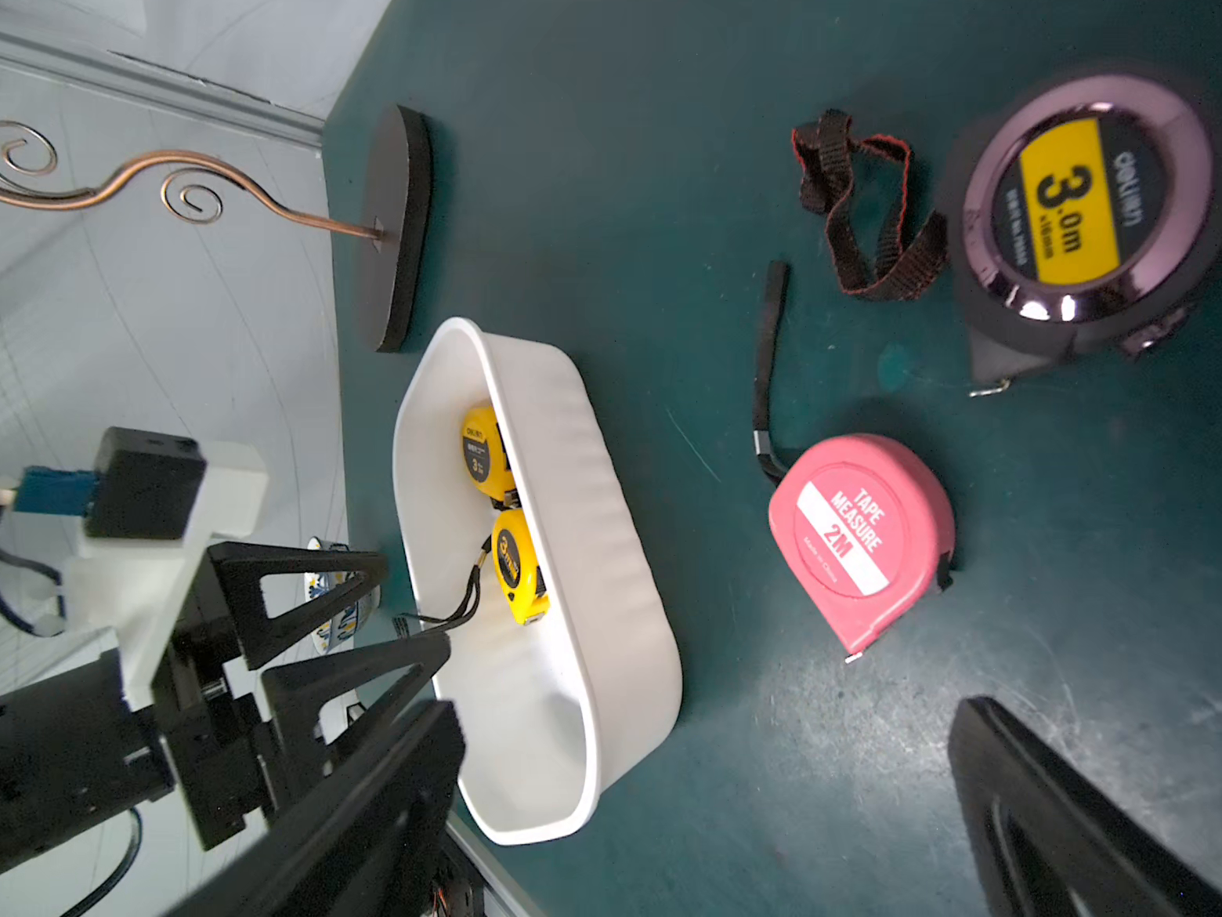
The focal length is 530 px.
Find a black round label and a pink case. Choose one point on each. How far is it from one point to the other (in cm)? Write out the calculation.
Black round label: pixel (1081, 190), depth ~ 12.2 cm
Pink case: pixel (862, 516), depth ~ 17.6 cm
Gap across the image ~ 8.5 cm
Depth gap = 17.6 - 12.2 = 5.4 cm
Total distance = sqrt(gap across the image**2 + depth gap**2) = sqrt(8.5**2 + 5.4**2) = 10.1 cm
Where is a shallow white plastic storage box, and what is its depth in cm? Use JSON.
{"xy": [533, 676], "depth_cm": 35.2}
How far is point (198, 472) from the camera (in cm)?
20.0
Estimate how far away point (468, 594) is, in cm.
34.2
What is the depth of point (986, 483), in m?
0.169
